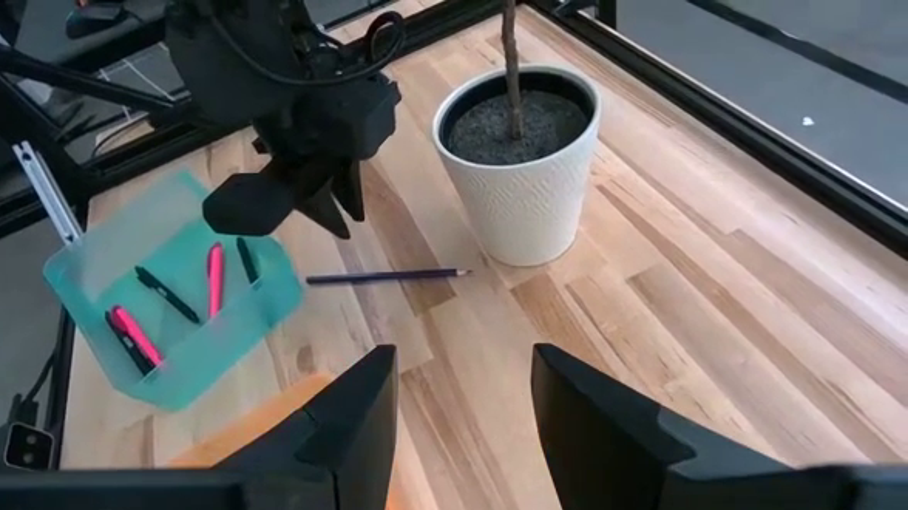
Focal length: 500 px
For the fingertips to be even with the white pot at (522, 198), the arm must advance 284 mm.
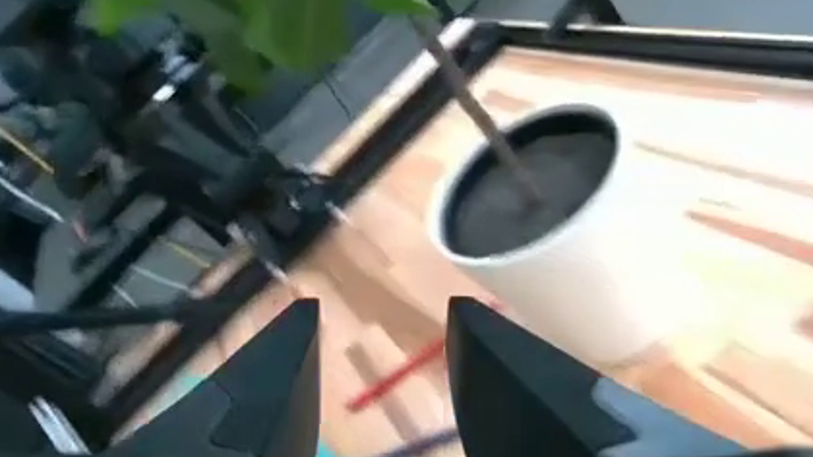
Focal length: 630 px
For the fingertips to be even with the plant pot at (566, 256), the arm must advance 212 mm.
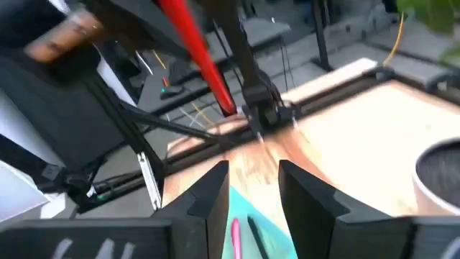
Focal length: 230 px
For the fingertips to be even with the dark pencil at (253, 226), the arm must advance 263 mm.
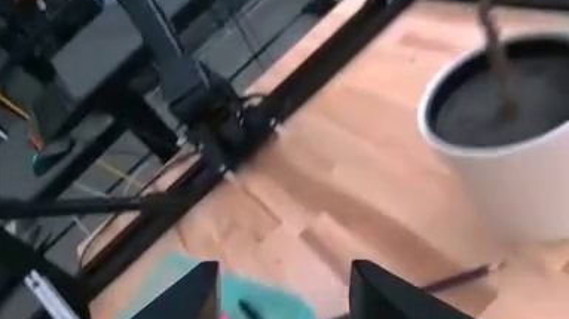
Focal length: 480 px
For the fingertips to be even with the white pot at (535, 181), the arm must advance 228 mm.
